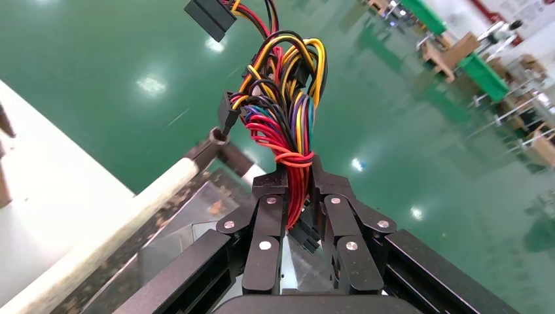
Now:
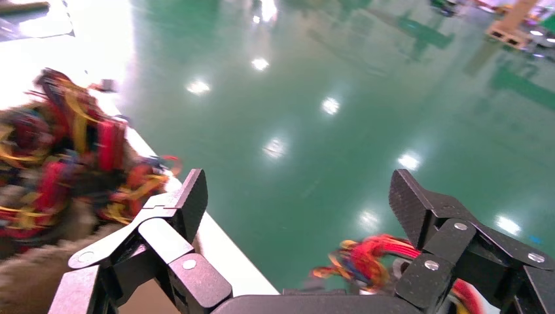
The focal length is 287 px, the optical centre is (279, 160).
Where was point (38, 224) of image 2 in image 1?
out of view
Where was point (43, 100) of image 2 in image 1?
out of view
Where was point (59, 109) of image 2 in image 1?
out of view
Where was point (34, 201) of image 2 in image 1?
out of view
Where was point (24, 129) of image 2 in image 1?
out of view
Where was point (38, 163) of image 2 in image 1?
out of view
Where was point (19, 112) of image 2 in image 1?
out of view
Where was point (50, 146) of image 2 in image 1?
out of view
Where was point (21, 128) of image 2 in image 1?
out of view
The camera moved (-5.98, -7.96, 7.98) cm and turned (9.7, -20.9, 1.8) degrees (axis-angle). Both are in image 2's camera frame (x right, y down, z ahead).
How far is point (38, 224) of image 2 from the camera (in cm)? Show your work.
Match in image 1: out of view, so can't triangulate
Depth ≈ 30.5 cm
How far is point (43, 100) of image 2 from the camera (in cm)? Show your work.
Match in image 1: out of view, so can't triangulate
Depth ≈ 34.1 cm
